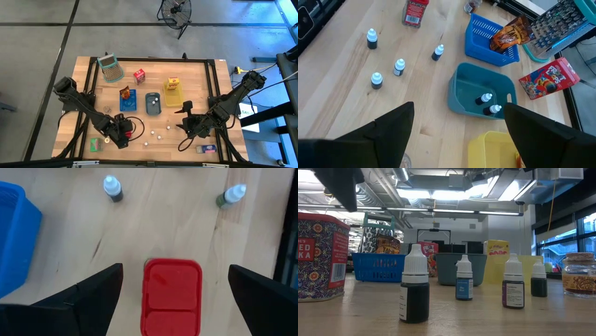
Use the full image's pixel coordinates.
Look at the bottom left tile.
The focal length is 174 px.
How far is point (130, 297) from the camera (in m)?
0.212
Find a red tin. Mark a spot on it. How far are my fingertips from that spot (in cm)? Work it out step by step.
Where the fingertips would meet: pixel (175, 271), depth: about 11.0 cm
Red tin: pixel (170, 296), depth: about 13.5 cm
Forward = object depth - fingertip depth = 13.5 - 11.0 = 2.5 cm
Right of the fingertips: about -0.1 cm
Down from the fingertips: about 2.4 cm
Total distance = sqrt(forward^2 + right^2 + down^2) = sqrt(2.5^2 + (-0.1)^2 + 2.4^2) = 3.5 cm
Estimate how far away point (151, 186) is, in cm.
22.6
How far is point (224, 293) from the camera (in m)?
0.222
